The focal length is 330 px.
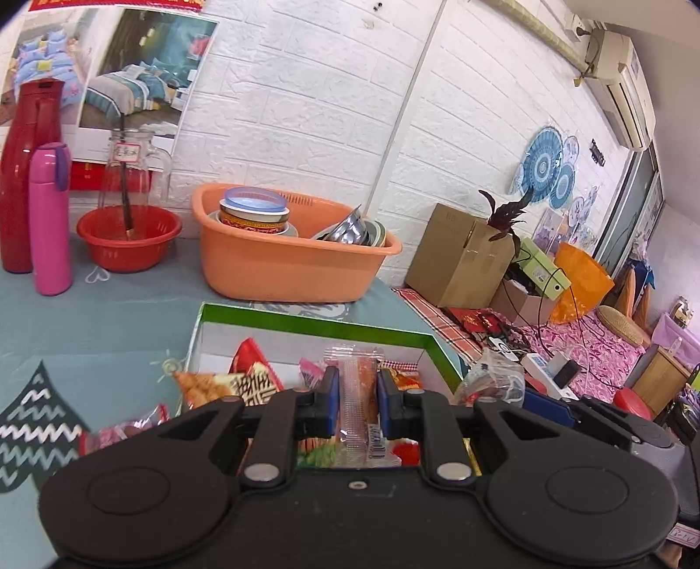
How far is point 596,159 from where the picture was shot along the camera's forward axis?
1154 mm

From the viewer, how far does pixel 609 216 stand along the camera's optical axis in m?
1.55

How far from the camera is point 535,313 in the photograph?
929mm

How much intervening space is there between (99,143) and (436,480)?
0.61 m

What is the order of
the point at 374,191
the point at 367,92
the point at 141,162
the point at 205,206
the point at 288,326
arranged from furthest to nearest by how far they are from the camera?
the point at 374,191 > the point at 367,92 > the point at 205,206 > the point at 141,162 > the point at 288,326

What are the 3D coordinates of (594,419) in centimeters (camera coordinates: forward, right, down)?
(16.5, 15.8, 8.0)

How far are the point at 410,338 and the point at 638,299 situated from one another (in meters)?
2.97

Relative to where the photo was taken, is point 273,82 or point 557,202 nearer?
point 273,82

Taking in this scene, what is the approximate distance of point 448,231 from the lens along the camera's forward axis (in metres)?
0.80

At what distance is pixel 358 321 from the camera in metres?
0.50

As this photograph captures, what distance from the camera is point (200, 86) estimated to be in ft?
1.37

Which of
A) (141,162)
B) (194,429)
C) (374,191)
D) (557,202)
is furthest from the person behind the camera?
(557,202)

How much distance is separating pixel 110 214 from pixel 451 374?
557 millimetres

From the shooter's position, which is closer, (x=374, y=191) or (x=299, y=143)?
(x=299, y=143)

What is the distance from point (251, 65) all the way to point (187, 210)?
29.4 centimetres

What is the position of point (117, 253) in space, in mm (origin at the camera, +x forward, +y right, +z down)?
(362, -338, -65)

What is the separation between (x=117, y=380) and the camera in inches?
9.81

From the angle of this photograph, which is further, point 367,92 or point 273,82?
point 367,92

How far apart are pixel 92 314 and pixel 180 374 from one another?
0.23 meters

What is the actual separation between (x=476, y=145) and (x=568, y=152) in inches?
23.43

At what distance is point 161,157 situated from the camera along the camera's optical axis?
40.8 cm

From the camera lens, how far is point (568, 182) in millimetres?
1117

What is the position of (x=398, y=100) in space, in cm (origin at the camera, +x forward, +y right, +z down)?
(61.4, 8.7, -43.6)
